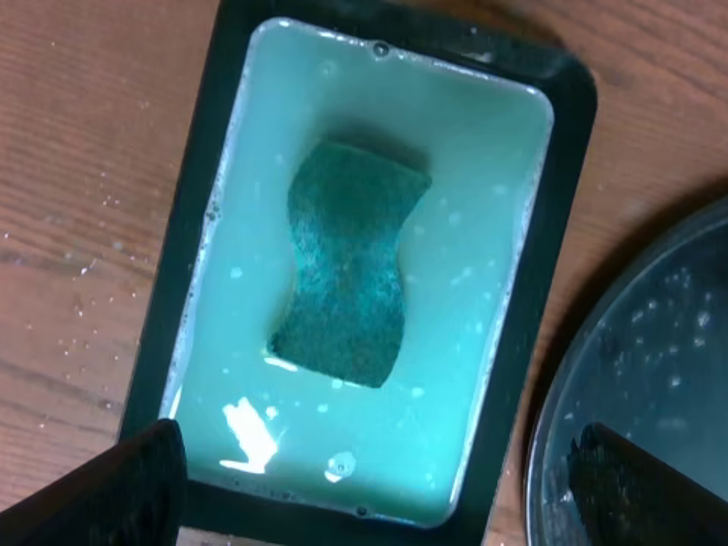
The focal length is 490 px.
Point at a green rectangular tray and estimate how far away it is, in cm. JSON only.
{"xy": [194, 225], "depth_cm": 26.1}
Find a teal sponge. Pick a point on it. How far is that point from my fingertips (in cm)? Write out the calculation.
Where the fingertips would meet: pixel (374, 447), depth ~ 9.5 cm
Teal sponge: pixel (345, 261), depth ~ 25.1 cm
Ahead = object depth - fingertip depth = 25.1 - 9.5 = 15.6 cm
Right of the fingertips ~ -1.6 cm
Down from the fingertips ~ -4.0 cm
Total distance = sqrt(ahead**2 + right**2 + down**2) = sqrt(15.6**2 + (-1.6)**2 + (-4.0)**2) = 16.2 cm
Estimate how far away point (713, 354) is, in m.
0.291
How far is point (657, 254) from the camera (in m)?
0.282
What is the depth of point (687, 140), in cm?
28.8
